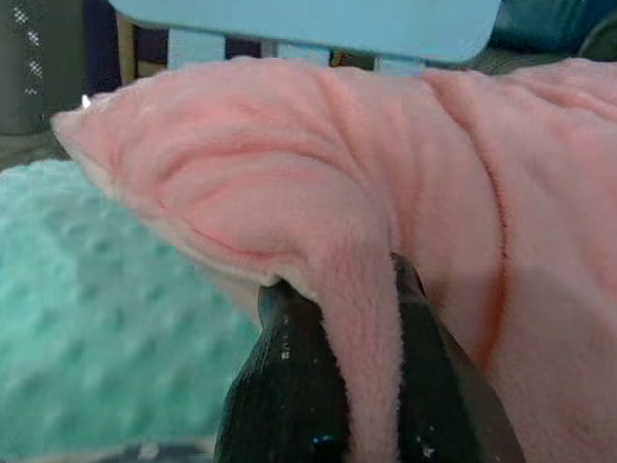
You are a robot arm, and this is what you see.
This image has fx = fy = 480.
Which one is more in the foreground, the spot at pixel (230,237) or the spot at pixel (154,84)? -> the spot at pixel (230,237)
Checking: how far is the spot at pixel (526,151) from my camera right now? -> Maybe 12.1 cm.
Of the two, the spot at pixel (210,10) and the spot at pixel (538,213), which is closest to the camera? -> Looks like the spot at pixel (538,213).
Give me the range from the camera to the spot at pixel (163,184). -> I'd say 11.8 cm.
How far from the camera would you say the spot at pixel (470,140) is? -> It's 12.5 cm away.
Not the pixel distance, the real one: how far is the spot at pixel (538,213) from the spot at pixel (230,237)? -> Around 6.8 cm.
